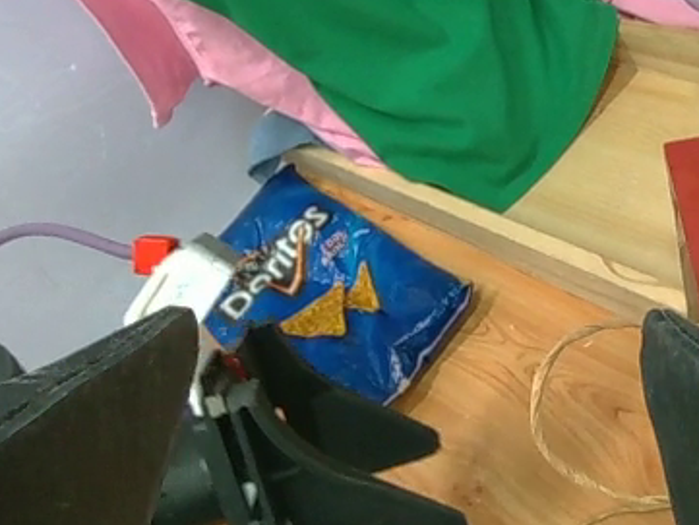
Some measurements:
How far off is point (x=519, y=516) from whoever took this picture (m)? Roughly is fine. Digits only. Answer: 0.50
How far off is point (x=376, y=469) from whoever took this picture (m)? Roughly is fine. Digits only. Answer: 0.43
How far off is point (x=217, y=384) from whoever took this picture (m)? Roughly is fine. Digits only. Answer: 0.35
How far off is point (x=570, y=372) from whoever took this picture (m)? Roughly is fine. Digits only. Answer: 0.53
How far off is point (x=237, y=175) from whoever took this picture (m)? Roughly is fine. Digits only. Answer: 0.87
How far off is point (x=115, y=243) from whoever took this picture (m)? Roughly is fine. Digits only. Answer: 0.80
